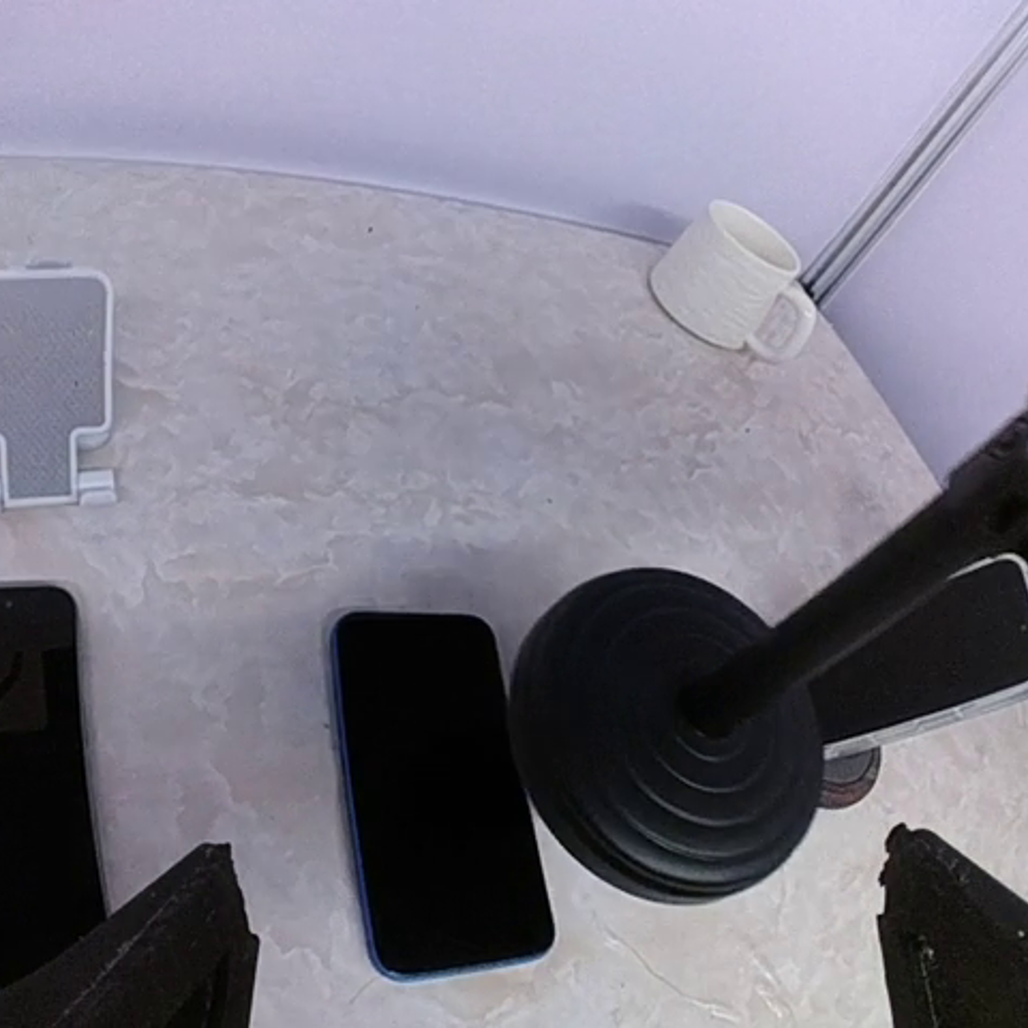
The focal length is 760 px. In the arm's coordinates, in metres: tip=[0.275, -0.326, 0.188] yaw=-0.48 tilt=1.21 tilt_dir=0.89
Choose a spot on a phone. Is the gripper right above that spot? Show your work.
Phone: pixel (446, 847)
Spot straight below the gripper: (324, 975)
Offset right in the picture ≈ 0.040 m
Offset up in the picture ≈ 0.053 m
Picture right, in the arm's axes = (cos(yaw), sin(yaw)) = (cos(-0.48), sin(-0.48)) = (0.887, -0.462)
Picture up, in the arm's axes = (-sin(yaw), cos(yaw)) = (0.462, 0.887)
Move = offset right * picture right + offset up * picture up = 0.040 * (0.887, -0.462) + 0.053 * (0.462, 0.887) = (0.060, 0.029) m
Goal = tip + move = (0.275, -0.326) + (0.060, 0.029) = (0.335, -0.297) m
Distance to move = sqrt(0.060^2 + 0.029^2) = 0.067 m
Lined up (within 0.02 m)? 0.067 >= 0.02, so no
